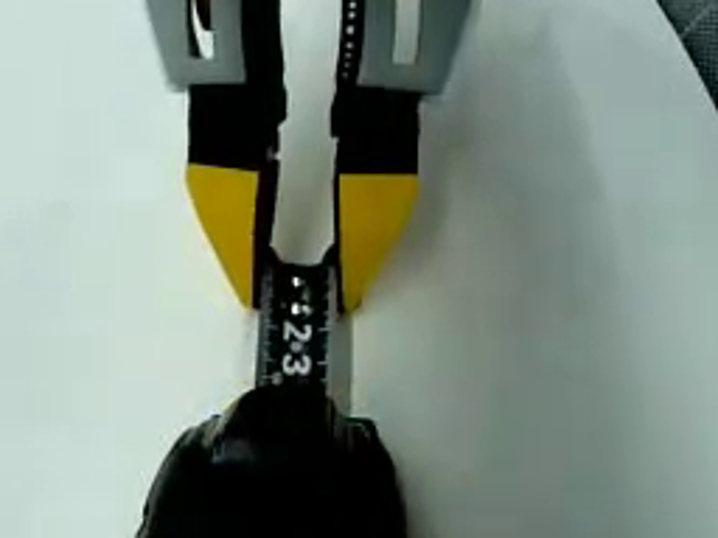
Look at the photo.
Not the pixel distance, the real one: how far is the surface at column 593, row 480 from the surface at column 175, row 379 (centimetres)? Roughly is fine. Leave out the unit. 14
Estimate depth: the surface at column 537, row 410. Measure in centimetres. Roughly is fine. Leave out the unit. 18
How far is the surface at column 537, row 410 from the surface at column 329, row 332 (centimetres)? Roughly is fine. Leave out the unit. 7
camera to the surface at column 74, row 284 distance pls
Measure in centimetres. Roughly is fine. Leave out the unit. 19
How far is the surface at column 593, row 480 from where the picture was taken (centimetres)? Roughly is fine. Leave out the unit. 17
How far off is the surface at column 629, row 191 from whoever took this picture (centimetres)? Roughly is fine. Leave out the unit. 23
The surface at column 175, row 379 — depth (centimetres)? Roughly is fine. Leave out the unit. 18
